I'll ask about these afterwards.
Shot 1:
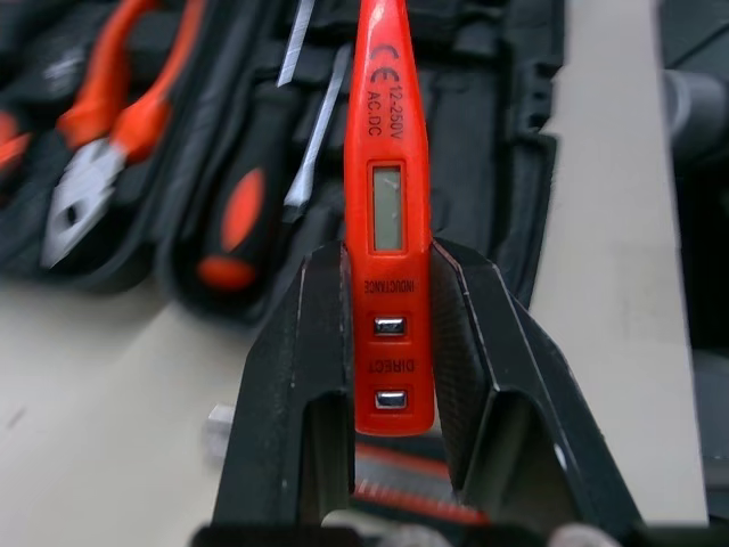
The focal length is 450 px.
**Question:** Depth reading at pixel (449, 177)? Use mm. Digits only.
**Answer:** 207

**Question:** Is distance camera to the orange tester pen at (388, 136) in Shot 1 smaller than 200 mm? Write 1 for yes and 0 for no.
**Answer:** 1

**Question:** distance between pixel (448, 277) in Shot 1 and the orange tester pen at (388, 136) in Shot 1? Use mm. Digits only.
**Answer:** 33

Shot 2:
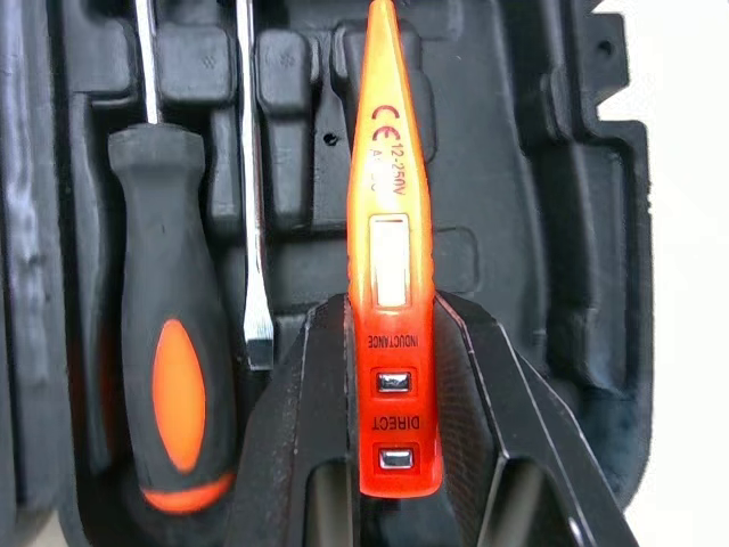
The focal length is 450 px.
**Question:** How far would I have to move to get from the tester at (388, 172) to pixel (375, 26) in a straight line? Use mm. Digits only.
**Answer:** 35

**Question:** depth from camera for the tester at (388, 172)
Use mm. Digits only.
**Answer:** 95

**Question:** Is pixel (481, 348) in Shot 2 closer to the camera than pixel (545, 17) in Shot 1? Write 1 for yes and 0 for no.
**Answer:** 1

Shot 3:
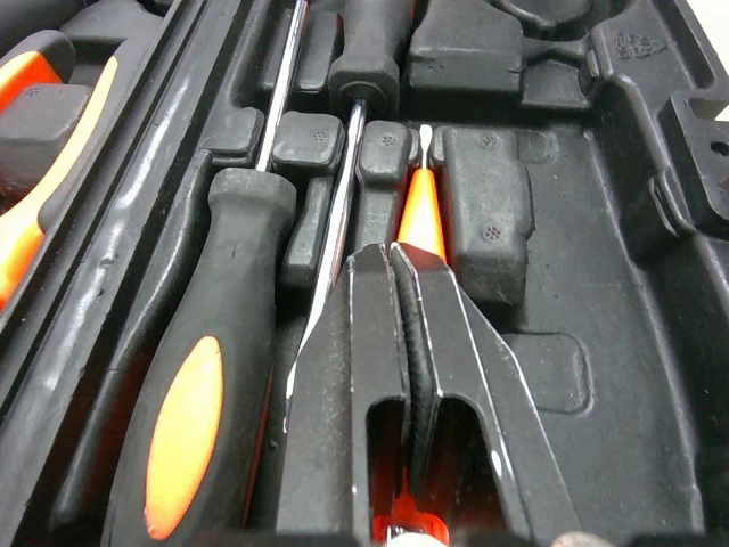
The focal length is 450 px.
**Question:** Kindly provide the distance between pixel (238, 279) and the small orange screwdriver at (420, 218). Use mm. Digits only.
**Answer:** 46

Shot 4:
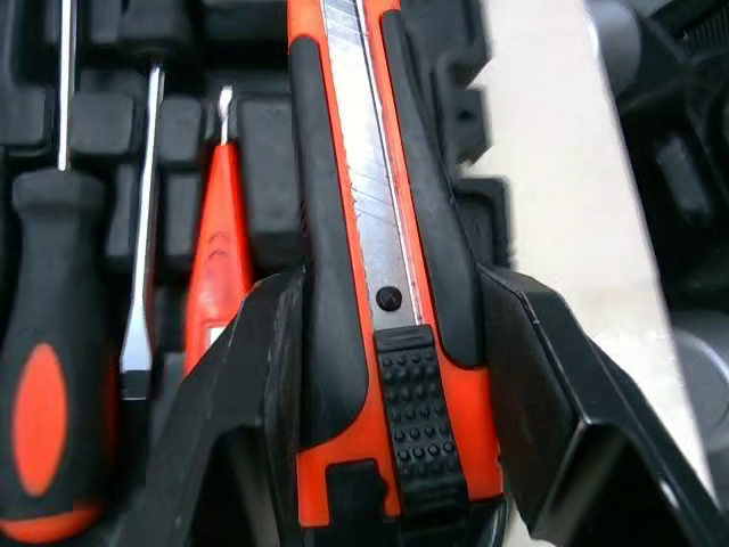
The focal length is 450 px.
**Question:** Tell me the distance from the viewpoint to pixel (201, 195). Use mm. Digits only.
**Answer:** 129

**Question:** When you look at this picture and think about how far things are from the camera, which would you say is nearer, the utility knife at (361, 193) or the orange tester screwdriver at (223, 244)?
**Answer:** utility knife

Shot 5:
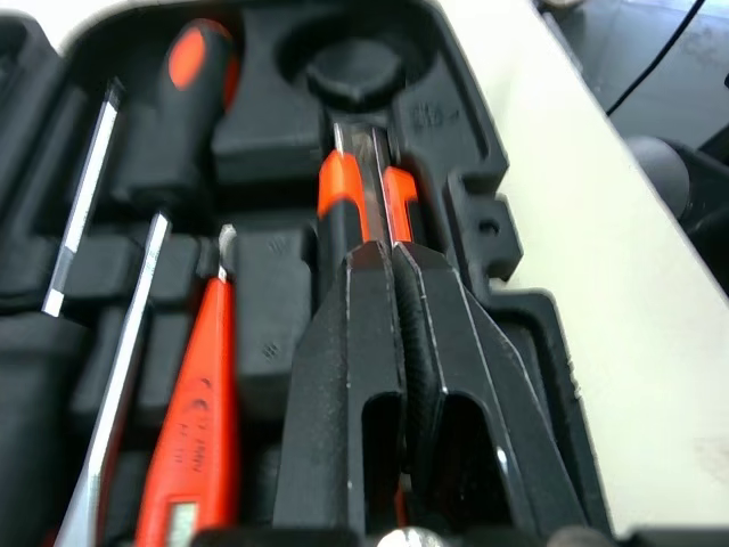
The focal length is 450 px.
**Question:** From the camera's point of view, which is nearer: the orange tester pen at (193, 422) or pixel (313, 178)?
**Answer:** orange tester pen at (193, 422)

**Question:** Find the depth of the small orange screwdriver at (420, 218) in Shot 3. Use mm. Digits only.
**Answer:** 110

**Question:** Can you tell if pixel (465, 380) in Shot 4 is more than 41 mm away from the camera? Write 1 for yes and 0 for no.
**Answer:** 1

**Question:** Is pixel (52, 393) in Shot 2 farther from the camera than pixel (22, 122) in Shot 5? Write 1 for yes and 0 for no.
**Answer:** 0

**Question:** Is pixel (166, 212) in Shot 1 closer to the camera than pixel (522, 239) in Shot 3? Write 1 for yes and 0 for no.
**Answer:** 0

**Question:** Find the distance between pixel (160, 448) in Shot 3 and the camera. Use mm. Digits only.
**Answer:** 72

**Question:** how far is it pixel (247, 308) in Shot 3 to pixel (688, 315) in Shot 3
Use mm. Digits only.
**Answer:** 96

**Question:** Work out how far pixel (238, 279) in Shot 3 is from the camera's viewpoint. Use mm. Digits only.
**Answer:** 94

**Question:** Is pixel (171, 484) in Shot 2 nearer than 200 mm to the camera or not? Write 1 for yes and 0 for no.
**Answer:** 1

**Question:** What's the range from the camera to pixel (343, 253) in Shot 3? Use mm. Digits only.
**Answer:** 108

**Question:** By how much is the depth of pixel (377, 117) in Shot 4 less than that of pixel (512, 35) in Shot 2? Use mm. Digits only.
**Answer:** 27

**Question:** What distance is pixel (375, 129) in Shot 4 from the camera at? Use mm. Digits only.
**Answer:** 100

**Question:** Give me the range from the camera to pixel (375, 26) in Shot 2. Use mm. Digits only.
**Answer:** 100

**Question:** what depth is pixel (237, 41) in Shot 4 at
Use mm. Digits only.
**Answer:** 140

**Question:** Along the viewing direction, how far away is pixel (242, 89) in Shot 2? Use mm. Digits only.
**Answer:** 112

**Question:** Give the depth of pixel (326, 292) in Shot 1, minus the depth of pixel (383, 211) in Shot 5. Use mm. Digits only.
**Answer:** -50

